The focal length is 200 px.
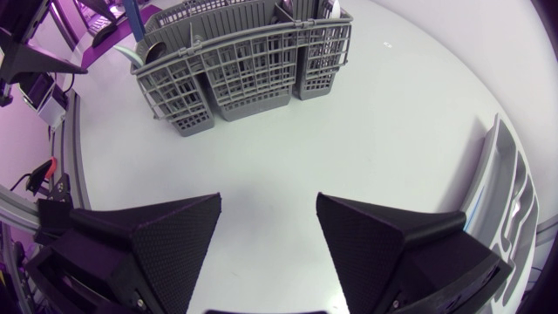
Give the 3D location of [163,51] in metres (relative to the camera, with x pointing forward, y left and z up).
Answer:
(0.144, 0.096, 0.085)

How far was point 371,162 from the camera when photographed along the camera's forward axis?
0.212 m

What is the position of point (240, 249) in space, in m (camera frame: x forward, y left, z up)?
(0.176, 0.030, -0.101)

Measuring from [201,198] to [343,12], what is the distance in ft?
0.685

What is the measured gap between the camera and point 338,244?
8.0 centimetres

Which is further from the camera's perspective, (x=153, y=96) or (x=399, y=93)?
(x=399, y=93)

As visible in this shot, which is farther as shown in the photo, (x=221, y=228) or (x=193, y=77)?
(x=221, y=228)

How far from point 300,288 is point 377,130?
0.681 ft

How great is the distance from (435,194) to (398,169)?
0.070 meters

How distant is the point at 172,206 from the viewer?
68 millimetres

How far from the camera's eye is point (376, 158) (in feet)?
0.705

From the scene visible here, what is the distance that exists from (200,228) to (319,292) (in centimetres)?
14.9

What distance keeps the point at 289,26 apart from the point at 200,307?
285 millimetres

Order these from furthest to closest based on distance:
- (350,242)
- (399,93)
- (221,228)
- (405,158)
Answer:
1. (399,93)
2. (405,158)
3. (221,228)
4. (350,242)

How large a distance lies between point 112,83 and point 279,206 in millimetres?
424

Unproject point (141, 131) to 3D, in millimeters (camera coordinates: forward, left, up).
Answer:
(247, 190, 23)

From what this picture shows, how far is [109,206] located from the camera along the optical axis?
0.637 feet

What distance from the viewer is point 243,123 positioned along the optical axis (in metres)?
0.243

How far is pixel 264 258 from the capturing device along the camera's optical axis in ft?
0.561

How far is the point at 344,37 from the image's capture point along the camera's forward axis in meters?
0.173

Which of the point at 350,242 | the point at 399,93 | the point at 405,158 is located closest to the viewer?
the point at 350,242

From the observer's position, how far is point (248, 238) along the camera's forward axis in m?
0.181

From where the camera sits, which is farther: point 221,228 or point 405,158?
point 405,158
